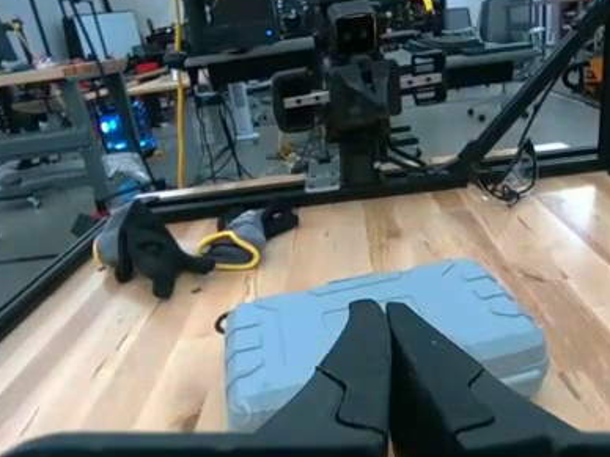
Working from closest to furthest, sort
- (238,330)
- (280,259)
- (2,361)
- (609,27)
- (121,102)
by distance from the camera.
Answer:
(238,330)
(2,361)
(280,259)
(609,27)
(121,102)

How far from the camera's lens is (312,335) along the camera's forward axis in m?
0.320

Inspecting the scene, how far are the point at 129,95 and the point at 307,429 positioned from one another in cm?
304.6

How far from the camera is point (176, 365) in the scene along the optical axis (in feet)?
1.314

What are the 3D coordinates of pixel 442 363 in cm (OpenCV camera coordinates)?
(2.0, 2.0, 7.4)

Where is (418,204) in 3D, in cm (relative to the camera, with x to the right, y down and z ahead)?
(14.5, -3.0, 63.8)

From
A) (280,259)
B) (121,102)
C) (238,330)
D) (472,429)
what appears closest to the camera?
(472,429)

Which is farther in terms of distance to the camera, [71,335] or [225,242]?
[225,242]

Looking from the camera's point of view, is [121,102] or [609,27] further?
[121,102]

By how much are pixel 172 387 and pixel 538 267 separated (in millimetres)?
328

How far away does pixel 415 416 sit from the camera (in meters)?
0.077

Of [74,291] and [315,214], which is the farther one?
[315,214]

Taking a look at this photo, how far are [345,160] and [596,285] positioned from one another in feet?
1.247

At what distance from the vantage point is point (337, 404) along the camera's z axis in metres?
0.062

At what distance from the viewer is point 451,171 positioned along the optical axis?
704 millimetres

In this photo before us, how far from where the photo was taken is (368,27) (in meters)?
0.518

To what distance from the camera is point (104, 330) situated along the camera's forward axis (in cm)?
46.6

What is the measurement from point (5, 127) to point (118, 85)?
0.915m

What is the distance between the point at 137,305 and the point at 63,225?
9.643 ft

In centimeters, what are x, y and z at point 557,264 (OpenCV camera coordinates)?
(23.2, 3.3, 45.0)

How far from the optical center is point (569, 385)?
31.1 cm

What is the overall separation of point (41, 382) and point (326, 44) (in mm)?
409

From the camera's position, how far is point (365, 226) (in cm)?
59.9
